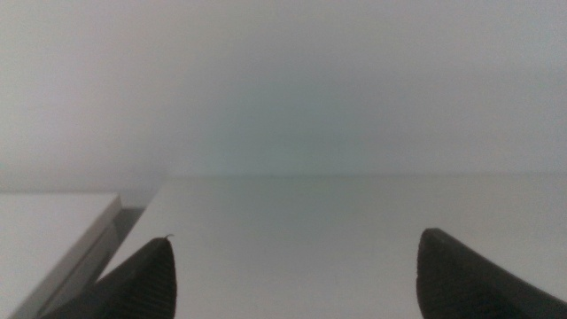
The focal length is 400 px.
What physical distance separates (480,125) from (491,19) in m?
0.15

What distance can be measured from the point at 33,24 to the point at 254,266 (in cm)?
46.8

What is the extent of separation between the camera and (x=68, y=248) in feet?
1.60

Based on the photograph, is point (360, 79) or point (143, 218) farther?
point (360, 79)

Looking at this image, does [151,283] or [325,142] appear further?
[325,142]

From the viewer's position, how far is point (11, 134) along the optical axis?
25.28 inches

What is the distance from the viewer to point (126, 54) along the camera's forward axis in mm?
585

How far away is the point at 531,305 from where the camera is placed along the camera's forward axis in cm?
7.5

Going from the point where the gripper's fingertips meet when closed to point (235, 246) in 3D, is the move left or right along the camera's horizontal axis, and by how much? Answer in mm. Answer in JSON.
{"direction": "left", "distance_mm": 67}

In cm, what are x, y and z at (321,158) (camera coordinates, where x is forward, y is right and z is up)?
(64.2, 5.3, 0.6)

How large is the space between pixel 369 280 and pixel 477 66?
1.165ft

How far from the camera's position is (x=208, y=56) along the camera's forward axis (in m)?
0.58

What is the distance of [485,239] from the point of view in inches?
19.08

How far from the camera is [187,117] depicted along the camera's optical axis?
62.1cm

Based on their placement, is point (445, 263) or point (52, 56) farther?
point (52, 56)

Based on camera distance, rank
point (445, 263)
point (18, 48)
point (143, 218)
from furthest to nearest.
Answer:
point (18, 48), point (143, 218), point (445, 263)

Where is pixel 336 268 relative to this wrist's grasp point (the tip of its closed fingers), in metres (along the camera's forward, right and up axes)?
(0.320, 0.049, -0.089)

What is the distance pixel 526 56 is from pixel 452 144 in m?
0.16

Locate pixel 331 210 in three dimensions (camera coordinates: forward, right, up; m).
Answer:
(0.556, 0.061, -0.068)

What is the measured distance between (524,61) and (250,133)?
16.17 inches

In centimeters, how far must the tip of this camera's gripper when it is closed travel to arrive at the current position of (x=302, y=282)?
31.7

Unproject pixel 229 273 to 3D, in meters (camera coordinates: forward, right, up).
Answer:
(0.437, -0.063, -0.122)

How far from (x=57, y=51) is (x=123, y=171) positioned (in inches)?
8.00

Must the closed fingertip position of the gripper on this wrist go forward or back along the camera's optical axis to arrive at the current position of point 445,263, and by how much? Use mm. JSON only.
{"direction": "back", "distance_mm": 19}

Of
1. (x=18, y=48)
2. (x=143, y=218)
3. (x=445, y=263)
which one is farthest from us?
(x=18, y=48)

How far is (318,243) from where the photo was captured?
19.09 inches

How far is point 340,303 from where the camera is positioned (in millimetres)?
390
